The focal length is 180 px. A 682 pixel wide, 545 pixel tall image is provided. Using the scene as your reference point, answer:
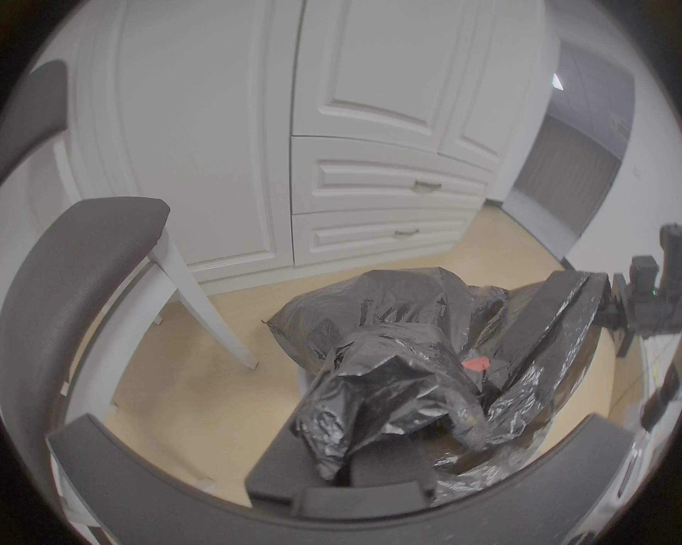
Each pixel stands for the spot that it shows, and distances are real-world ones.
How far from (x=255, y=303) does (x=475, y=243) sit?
1245mm

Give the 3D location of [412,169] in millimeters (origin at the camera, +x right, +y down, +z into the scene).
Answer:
(197, -283, 439)

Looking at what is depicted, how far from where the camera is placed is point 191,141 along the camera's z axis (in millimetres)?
230

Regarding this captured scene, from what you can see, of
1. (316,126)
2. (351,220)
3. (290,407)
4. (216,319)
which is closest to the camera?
(216,319)

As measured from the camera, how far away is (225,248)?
1.408ft

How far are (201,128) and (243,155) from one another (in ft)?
0.315

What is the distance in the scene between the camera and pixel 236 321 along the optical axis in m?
0.498

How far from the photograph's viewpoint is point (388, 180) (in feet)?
1.464

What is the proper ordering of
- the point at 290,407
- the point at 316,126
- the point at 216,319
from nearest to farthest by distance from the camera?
the point at 216,319
the point at 316,126
the point at 290,407

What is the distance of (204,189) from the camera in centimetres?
30.5

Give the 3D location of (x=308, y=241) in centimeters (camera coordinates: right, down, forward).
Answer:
(-8.8, -9.1, 51.6)

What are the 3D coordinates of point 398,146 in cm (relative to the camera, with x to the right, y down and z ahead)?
(14.3, -30.9, 38.1)

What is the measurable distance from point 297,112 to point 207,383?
64.3 cm

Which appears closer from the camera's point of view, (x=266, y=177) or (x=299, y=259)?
(x=266, y=177)

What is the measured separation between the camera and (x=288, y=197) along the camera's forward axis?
39.7 cm

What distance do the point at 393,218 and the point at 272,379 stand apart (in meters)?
0.576

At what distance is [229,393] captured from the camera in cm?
36.2

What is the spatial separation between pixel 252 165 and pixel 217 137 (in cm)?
8.7

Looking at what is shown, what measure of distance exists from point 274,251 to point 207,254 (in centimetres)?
18.1

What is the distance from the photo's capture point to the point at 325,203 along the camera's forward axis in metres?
0.442

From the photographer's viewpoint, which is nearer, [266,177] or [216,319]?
[216,319]

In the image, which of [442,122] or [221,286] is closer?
[442,122]

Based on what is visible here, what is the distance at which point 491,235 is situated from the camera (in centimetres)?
112.8
